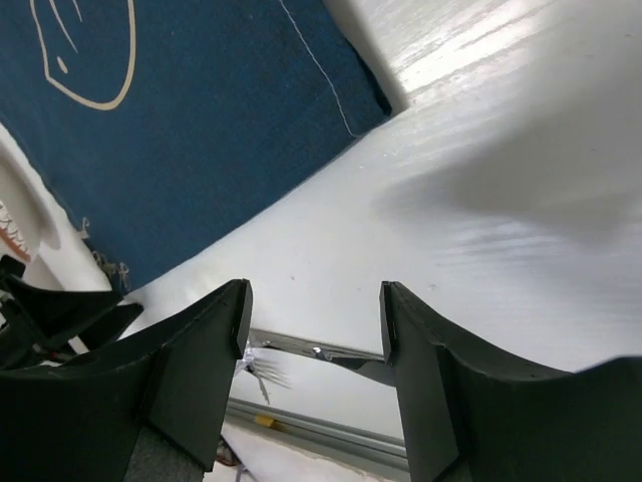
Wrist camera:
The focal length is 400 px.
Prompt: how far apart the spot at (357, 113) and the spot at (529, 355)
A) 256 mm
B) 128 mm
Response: B

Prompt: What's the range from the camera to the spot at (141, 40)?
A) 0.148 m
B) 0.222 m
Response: B

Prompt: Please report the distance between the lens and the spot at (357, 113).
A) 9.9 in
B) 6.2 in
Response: B

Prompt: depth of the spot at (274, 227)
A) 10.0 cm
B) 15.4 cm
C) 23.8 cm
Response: C

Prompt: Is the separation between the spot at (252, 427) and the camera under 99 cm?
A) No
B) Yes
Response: B

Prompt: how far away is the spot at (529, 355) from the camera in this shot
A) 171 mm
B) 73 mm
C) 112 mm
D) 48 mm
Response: A

